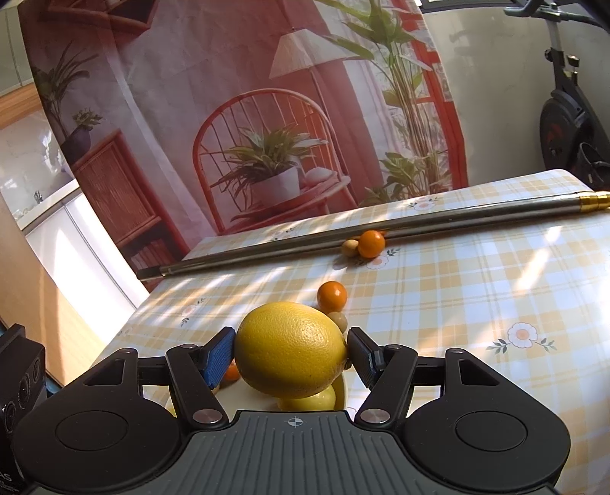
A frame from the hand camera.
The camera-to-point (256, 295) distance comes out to 41.9 centimetres.
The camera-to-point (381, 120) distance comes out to 74.9 centimetres.
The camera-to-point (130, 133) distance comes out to 60.8 centimetres.
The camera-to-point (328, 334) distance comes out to 12.9 centimetres.
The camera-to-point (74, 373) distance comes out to 88.6 centimetres.
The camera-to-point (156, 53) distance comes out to 52.7 centimetres.
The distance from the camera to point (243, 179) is 74.7 centimetres.
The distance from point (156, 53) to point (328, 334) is 80.5 centimetres.
